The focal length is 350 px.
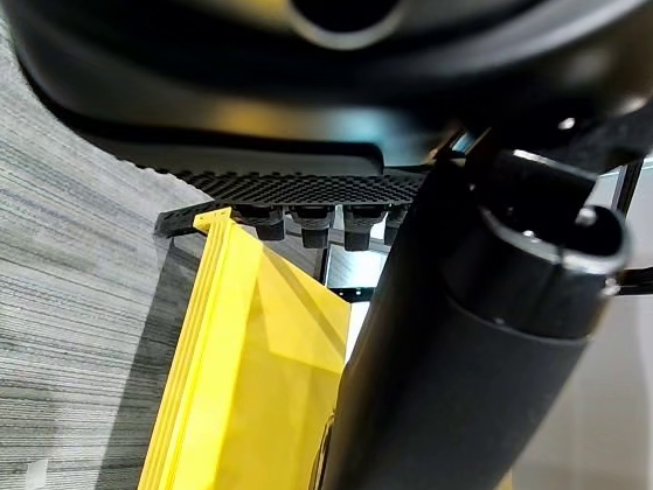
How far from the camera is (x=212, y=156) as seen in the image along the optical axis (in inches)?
2.61

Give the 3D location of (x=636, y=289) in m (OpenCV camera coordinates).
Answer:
(0.487, 0.071, 0.534)

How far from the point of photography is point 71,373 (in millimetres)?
554

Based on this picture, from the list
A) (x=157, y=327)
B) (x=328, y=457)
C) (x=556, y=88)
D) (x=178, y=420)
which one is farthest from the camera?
(x=157, y=327)

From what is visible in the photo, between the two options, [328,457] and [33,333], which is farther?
[33,333]

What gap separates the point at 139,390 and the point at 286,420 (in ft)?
0.889

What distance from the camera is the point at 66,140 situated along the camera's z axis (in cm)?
57.6

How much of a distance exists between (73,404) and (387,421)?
67.3cm

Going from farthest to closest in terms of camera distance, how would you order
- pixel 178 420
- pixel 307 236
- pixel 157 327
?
pixel 157 327
pixel 178 420
pixel 307 236

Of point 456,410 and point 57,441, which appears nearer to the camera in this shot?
point 456,410

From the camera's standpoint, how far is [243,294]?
592 mm

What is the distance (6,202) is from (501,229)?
660 mm

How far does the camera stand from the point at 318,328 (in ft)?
2.467

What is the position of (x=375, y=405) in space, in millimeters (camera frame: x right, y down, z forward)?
(9, 31, 66)

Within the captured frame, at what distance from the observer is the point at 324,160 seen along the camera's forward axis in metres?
0.064

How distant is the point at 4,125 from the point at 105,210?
0.165 m

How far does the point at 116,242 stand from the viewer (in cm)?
62.3

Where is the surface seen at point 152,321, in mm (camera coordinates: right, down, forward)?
(-325, 145, 665)

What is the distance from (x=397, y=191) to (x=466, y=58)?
0.048 m

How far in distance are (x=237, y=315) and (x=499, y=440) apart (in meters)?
0.552

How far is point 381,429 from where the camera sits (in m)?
0.065

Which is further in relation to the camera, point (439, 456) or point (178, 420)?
point (178, 420)

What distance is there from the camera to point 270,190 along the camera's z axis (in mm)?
95
